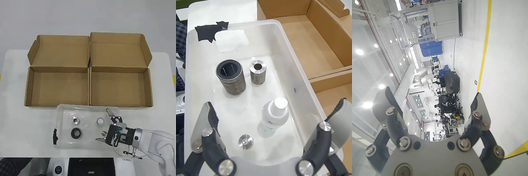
**Question:** Estimate the distance between the camera and the small steel disc at x=245, y=142.
**Answer:** 22.1 cm

**Question:** What depth would a depth sensor at the camera report for the dark linear bearing at x=230, y=77?
**Answer:** 20.8 cm

**Question:** Less than 30 cm between the lens and the steel bushing at x=257, y=72? True or false?
**Answer:** true

**Question:** Depth-wise, pixel x=281, y=153 or pixel x=252, y=115: which comes first?
**Answer:** pixel x=281, y=153

**Question:** From the camera, how far is pixel x=277, y=25?
**Answer:** 24.7 cm

**Question:** Which is nearer in depth, pixel x=257, y=137 or pixel x=317, y=12?
**Answer:** pixel x=257, y=137

**Question:** What's the spatial distance between the steel bushing at x=257, y=72 and the small steel disc at x=245, y=142?
**Answer:** 15.1 cm

**Question:** Pixel x=205, y=74 or pixel x=261, y=15: which one is nearer the camera?
**Answer:** pixel x=205, y=74

